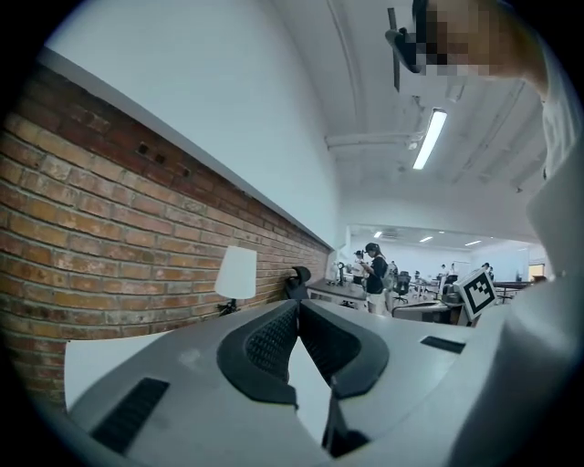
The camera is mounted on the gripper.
distance camera to point 274,185 ... 2.6 ft
Euclidean point 264,294–point 363,177 ... 10.6 ft
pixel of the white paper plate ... Not in frame
lamp pixel ... 236,273
